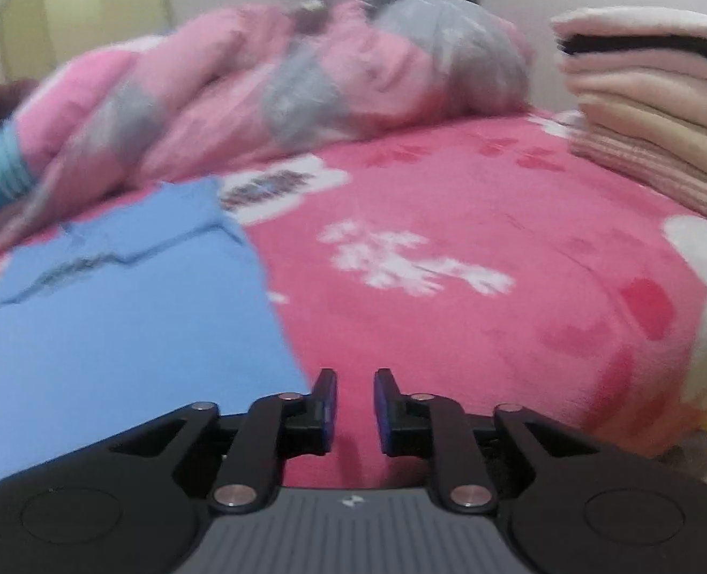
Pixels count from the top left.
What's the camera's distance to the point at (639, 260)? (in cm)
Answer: Approx. 24.2 centimeters.
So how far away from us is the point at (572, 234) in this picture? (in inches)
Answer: Approx. 11.3 inches.
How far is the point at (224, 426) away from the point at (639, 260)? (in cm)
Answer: Approx. 29.2 centimeters.
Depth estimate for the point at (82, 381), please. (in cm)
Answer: Approx. 22.8 centimeters.
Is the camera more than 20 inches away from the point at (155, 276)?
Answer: No.
